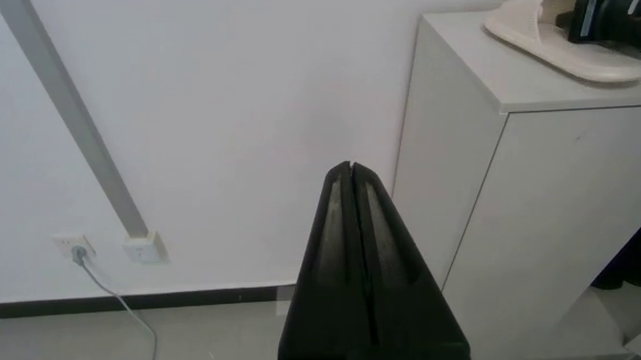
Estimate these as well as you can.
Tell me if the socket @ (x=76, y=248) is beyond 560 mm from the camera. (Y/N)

Y

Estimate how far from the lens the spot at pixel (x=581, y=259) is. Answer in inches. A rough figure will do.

about 17 in

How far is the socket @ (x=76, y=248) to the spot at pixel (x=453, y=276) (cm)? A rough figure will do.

about 72 cm

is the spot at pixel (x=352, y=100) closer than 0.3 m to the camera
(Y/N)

N

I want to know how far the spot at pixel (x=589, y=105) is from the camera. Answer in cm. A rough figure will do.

about 28 cm

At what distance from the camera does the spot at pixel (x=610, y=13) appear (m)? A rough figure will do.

about 0.32 m

